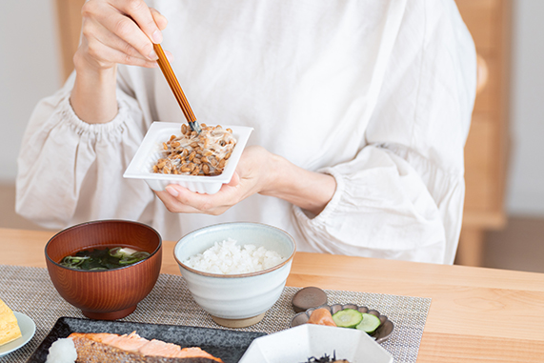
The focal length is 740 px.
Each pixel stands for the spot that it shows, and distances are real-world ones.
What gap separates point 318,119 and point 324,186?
0.15 meters

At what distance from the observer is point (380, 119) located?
4.88 ft

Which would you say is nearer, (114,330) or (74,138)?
(114,330)

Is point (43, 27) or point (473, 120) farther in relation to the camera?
point (43, 27)

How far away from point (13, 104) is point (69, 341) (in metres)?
2.91

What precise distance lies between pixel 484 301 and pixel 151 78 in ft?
2.72

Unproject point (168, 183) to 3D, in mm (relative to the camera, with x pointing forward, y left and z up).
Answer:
(1090, 153, -3)

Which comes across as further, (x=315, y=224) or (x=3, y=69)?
(x=3, y=69)

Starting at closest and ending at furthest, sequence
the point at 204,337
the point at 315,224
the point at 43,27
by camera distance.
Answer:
the point at 204,337 → the point at 315,224 → the point at 43,27

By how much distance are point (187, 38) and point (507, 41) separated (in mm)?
1503

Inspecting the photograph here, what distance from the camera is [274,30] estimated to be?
1474 millimetres

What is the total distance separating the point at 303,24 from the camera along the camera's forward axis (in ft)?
4.81

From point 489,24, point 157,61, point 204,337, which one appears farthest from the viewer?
point 489,24

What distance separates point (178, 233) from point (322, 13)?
0.57 metres

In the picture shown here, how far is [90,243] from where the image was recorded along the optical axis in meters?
1.15

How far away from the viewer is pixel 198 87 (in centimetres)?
149

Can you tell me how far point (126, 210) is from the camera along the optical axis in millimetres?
1559

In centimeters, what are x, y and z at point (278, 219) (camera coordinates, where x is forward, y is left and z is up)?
(153, -1, -8)

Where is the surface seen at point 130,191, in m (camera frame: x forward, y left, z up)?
(1.54, 0.29, -0.02)

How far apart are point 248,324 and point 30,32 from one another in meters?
2.81

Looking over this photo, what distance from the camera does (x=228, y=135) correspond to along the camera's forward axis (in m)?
1.17

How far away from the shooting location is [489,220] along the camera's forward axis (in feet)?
9.00

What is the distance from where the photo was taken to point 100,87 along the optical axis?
4.37 ft
